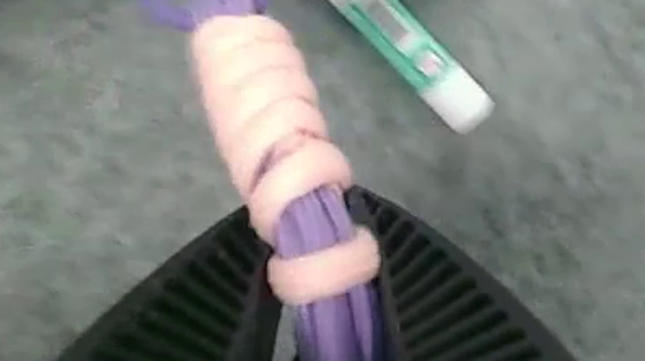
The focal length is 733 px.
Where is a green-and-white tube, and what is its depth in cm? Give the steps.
Position in the image: (403, 39)
Opposite edges: (388, 60), (422, 27)
Size in pixels = √((422 − 388)² + (60 − 27)²) = 47 px
True size ≈ 1.8 cm
Depth = focal length × true size ÷ size in pixels = 733 × 1.8 ÷ 47 = 28.1 cm
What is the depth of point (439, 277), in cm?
10.6
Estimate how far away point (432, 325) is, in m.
0.095
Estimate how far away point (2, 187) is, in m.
0.240
